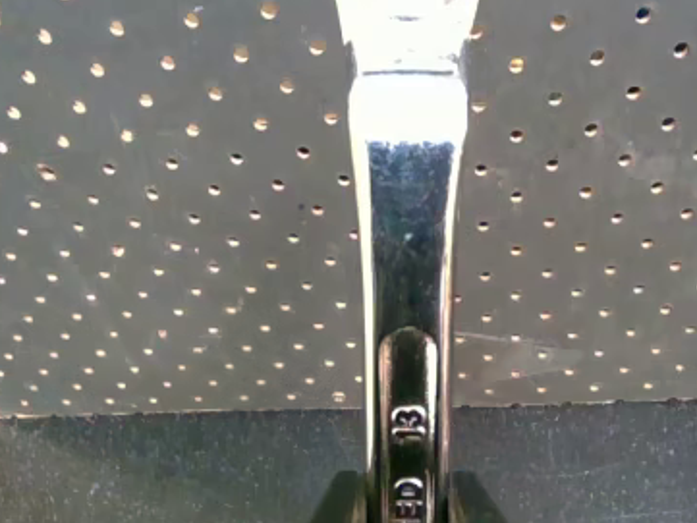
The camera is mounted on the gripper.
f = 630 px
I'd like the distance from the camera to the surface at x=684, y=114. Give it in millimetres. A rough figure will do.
Roughly 208 millimetres from the viewpoint.
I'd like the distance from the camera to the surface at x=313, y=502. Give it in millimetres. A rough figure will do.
Roughly 306 millimetres from the viewpoint.
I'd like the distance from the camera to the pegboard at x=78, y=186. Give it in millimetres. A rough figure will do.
Roughly 258 millimetres from the viewpoint.
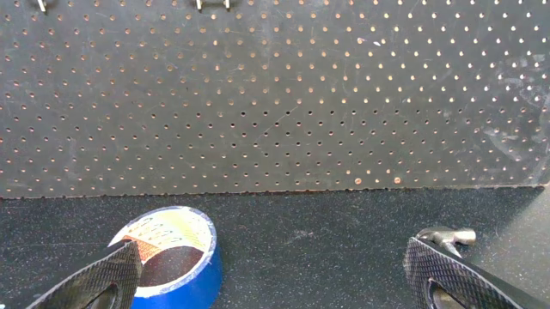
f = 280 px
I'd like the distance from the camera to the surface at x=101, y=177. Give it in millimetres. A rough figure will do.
Roughly 351 millimetres from the viewpoint.
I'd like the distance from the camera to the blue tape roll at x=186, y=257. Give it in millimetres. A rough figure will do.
Roughly 279 millimetres from the viewpoint.
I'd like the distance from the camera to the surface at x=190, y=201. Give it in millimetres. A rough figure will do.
Roughly 353 millimetres from the viewpoint.
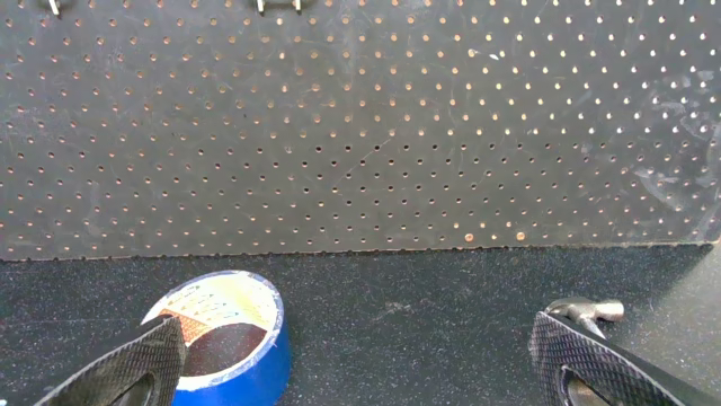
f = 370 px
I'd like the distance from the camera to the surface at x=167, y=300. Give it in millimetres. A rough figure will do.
Roughly 241 millimetres from the viewpoint.
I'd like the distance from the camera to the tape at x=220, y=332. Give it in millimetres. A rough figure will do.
Roughly 284 millimetres from the viewpoint.
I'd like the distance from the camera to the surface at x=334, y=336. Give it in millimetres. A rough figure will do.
Roughly 279 millimetres from the viewpoint.
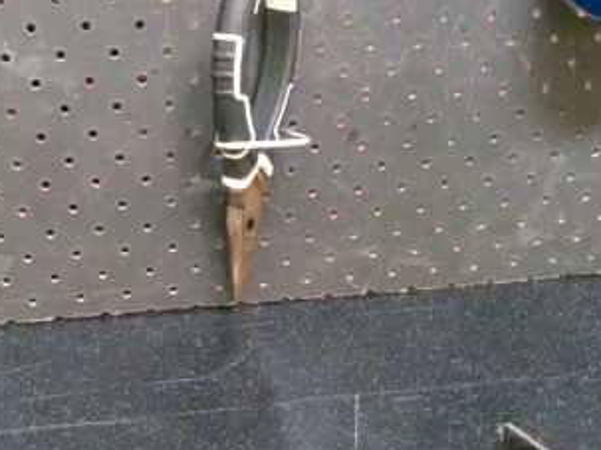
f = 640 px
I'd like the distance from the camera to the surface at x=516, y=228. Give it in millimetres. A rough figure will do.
Roughly 413 millimetres from the viewpoint.
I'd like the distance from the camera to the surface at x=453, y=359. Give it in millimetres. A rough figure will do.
Roughly 355 millimetres from the viewpoint.
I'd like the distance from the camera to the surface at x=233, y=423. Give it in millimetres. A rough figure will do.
Roughly 296 millimetres from the viewpoint.
